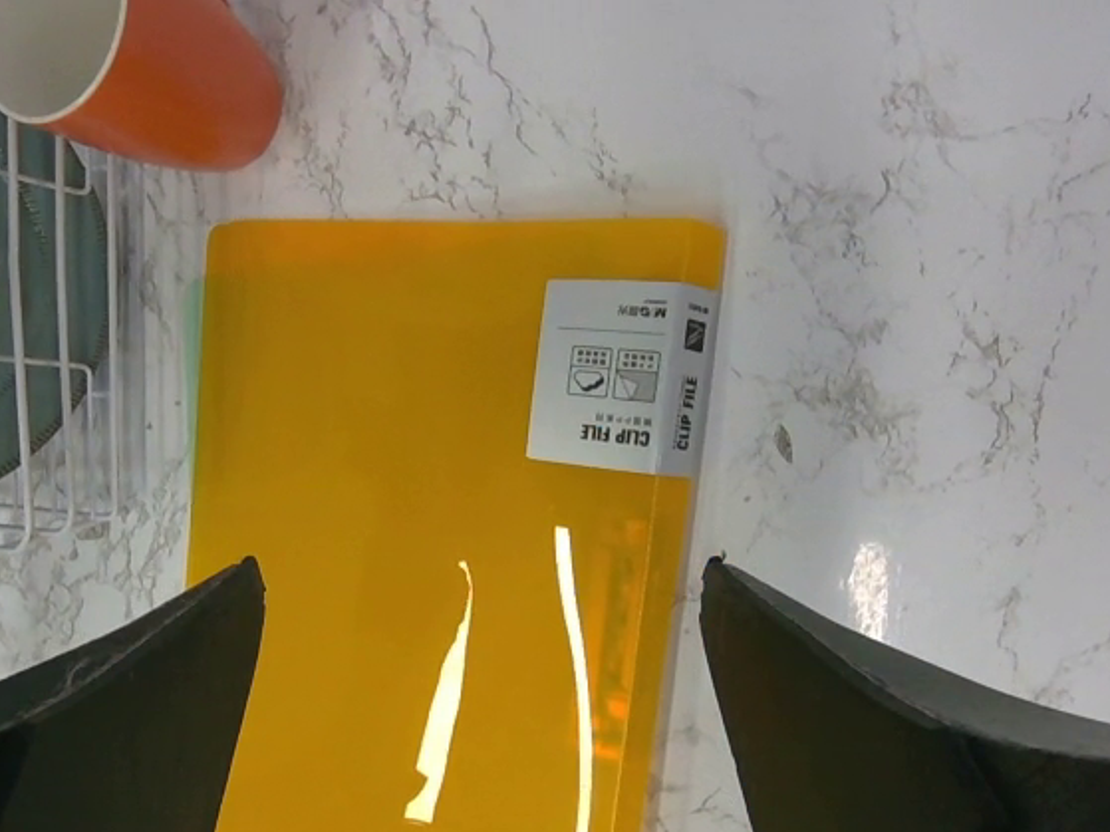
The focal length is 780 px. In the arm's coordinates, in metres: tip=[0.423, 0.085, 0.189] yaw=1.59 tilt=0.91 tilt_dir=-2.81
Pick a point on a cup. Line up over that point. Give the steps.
Cup: at (159, 80)
Spot straight below the gripper: (635, 522)
Offset right in the image ≈ -0.163 m
Offset up in the image ≈ 0.166 m
Image right, in the arm's axes = (cos(yaw), sin(yaw)) = (cos(1.59), sin(1.59)) = (-0.019, 1.000)
Image up, in the arm's axes = (-sin(yaw), cos(yaw)) = (-1.000, -0.019)
Move = offset right × image right + offset up × image up = -0.163 × (-0.019, 1.000) + 0.166 × (-1.000, -0.019) = (-0.163, -0.166) m
New position = tip + move = (0.423, 0.085) + (-0.163, -0.166) = (0.260, -0.081) m
Length of the move = √((-0.163)² + (-0.166)²) = 0.233 m
Lined up already (within 0.02 m)? 0.233 ≥ 0.02, so no
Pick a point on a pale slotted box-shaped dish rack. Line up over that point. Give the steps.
Pale slotted box-shaped dish rack: at (66, 487)
Spot straight below the gripper: (635, 522)
Offset right in the image ≈ -0.318 m
Offset up in the image ≈ 0.011 m
Image right, in the arm's axes = (cos(yaw), sin(yaw)) = (cos(1.59), sin(1.59)) = (-0.019, 1.000)
Image up, in the arm's axes = (-sin(yaw), cos(yaw)) = (-1.000, -0.019)
Move = offset right × image right + offset up × image up = -0.318 × (-0.019, 1.000) + 0.011 × (-1.000, -0.019) = (-0.005, -0.318) m
New position = tip + move = (0.423, 0.085) + (-0.005, -0.318) = (0.418, -0.233) m
Length of the move = √((-0.005)² + (-0.318)²) = 0.318 m
Lined up already (within 0.02 m)? 0.318 ≥ 0.02, so no
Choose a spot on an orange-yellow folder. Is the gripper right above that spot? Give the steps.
Orange-yellow folder: at (437, 781)
Spot straight below the gripper: (635, 522)
Offset right in the image ≈ -0.088 m
Offset up in the image ≈ -0.114 m
Image right, in the arm's axes = (cos(yaw), sin(yaw)) = (cos(1.59), sin(1.59)) = (-0.019, 1.000)
Image up, in the arm's axes = (-sin(yaw), cos(yaw)) = (-1.000, -0.019)
Move = offset right × image right + offset up × image up = -0.088 × (-0.019, 1.000) + (-0.114) × (-1.000, -0.019) = (0.116, -0.086) m
New position = tip + move = (0.423, 0.085) + (0.116, -0.086) = (0.539, -0.001) m
Length of the move = √(0.116² + (-0.086)²) = 0.144 m
Lined up (within 0.02 m)? 0.144 ≥ 0.02, so no
